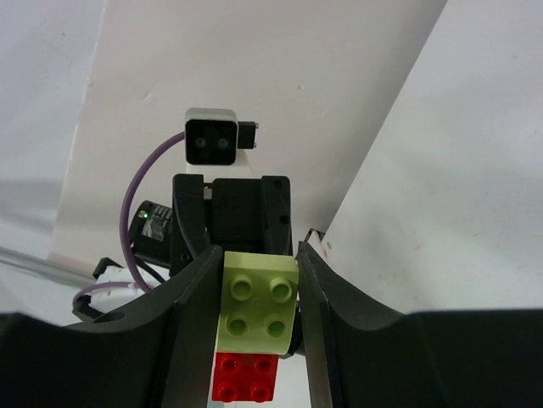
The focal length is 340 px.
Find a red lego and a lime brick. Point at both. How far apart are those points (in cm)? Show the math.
Red lego: at (243, 377), depth ≈ 15.9 cm
Lime brick: at (259, 282), depth ≈ 13.6 cm
Offset in the image plane ≈ 5.1 cm
Depth offset = 15.9 - 13.6 = 2.3 cm
Distance = √(offset in the image plane² + depth offset²) = √(5.1² + 2.3²) = 5.6 cm
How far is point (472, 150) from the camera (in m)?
0.38
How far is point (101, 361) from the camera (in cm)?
4.8
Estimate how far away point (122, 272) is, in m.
0.47
